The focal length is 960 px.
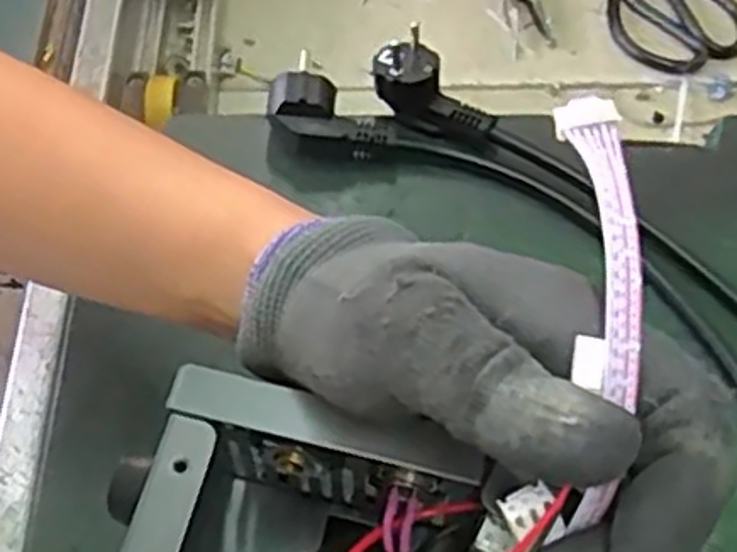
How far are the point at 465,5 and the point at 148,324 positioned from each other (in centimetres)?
38.0

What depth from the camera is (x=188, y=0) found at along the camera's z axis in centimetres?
66.2

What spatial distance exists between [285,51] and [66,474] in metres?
0.358

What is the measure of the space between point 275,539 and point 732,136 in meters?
0.354

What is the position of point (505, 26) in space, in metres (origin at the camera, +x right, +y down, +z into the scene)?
(0.098, -0.182, 0.696)

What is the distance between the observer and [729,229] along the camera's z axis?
0.515m

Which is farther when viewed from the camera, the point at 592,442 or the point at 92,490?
the point at 92,490

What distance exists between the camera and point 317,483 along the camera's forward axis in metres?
0.353

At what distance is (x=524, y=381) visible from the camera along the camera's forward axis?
230mm

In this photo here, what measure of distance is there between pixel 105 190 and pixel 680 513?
0.202 metres

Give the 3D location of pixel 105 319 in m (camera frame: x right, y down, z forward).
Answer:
(-0.127, 0.021, 0.458)

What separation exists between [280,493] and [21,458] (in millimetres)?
147

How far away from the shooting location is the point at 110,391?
17.64 inches

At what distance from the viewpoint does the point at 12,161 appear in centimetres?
33.0

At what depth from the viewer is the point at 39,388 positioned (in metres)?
0.449

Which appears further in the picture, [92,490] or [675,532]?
[92,490]

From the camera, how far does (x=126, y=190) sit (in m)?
0.315

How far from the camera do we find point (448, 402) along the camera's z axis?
234mm

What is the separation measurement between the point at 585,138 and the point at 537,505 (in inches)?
3.91

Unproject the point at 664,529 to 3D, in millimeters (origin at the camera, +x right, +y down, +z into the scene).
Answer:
(64, 55, 219)
